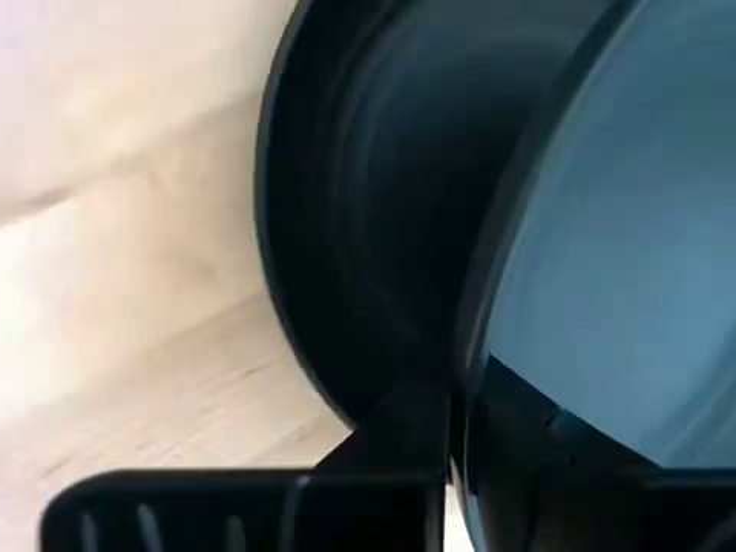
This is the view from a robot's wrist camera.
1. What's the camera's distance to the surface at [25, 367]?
5.3 inches
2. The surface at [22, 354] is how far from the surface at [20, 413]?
0.6 inches
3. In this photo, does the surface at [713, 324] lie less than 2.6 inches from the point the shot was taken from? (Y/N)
N
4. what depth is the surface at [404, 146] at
5.8 inches
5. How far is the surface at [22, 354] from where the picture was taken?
5.3 inches
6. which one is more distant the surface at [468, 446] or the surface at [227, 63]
the surface at [227, 63]
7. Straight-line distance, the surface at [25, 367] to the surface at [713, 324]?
8.0 inches
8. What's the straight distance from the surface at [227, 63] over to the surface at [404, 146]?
2.1 inches
